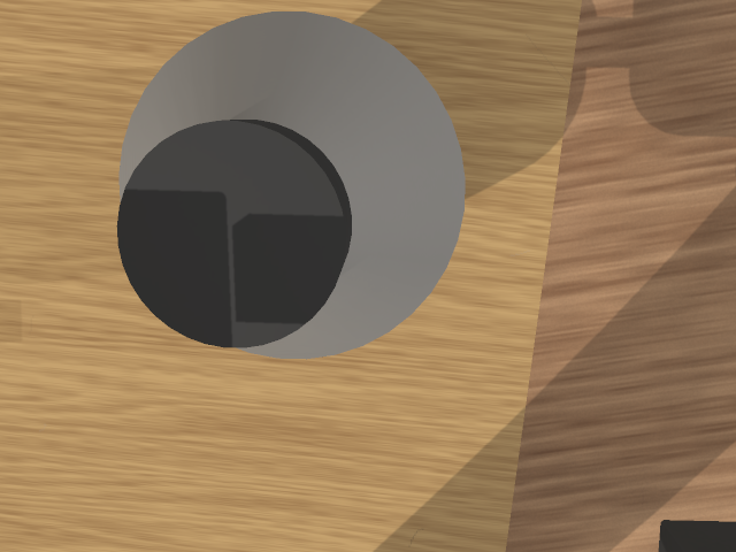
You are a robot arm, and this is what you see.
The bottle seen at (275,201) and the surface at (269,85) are four centimetres apart.
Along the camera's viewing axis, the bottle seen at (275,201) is ten centimetres out.
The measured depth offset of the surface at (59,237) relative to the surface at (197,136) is twenty centimetres.
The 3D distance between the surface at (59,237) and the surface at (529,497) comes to twenty centimetres.
